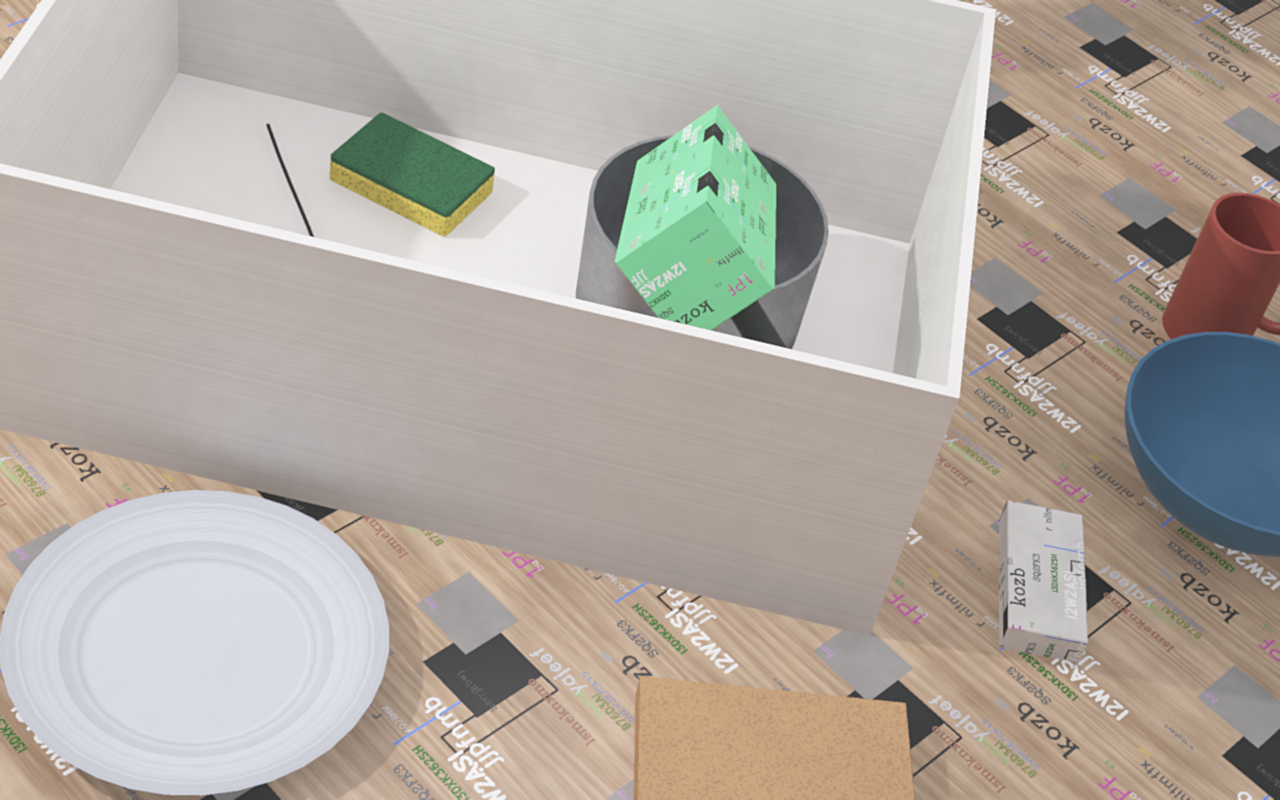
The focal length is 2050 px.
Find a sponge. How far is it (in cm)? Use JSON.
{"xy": [412, 174], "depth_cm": 151.8}
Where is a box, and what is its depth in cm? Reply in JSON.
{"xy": [1042, 582], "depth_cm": 133.8}
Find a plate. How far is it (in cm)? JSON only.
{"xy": [194, 642], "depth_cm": 122.5}
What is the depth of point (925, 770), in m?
1.246
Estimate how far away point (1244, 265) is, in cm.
148.5
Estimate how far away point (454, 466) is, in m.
1.272
